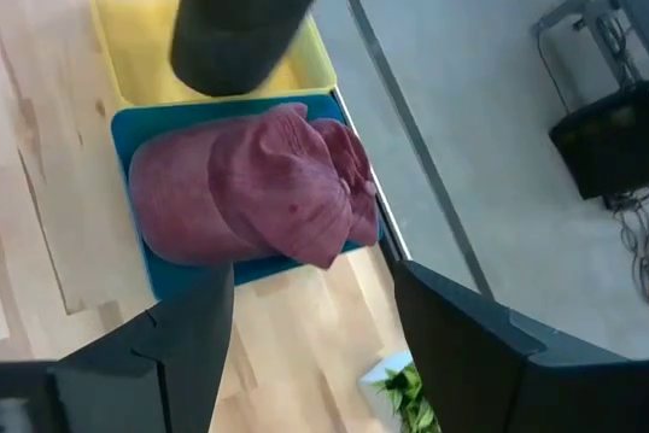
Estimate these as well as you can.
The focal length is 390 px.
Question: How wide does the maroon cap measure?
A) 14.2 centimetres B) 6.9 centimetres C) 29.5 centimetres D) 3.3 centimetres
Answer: A

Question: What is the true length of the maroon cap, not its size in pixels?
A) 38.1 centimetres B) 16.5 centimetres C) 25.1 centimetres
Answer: C

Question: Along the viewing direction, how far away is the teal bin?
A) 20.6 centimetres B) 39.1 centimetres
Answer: B

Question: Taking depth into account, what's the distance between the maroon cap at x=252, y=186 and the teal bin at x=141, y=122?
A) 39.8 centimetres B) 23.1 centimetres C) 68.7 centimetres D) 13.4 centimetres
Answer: D

